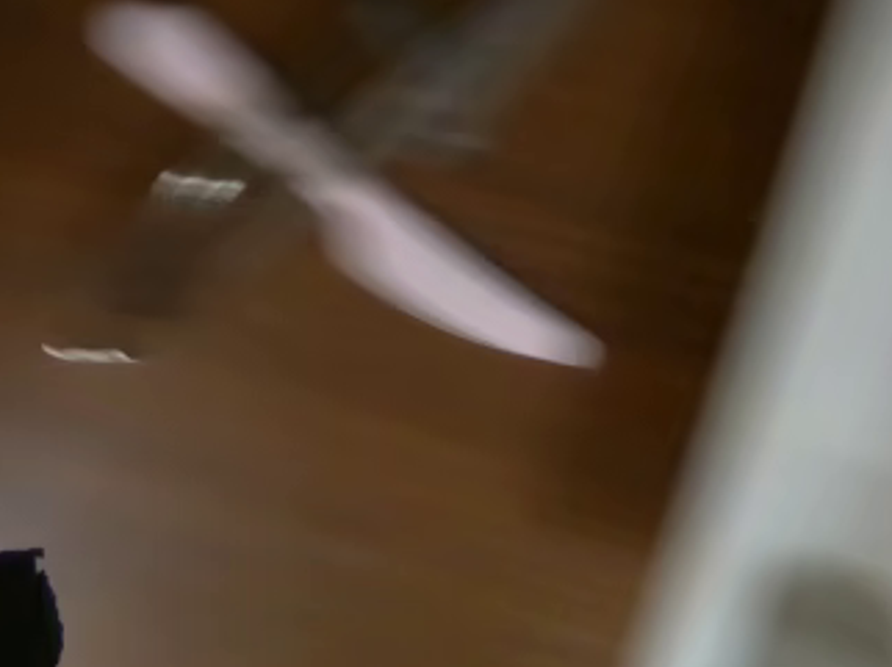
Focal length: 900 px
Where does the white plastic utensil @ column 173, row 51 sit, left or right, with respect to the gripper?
left
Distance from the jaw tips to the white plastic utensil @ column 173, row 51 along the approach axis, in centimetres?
22.4 cm
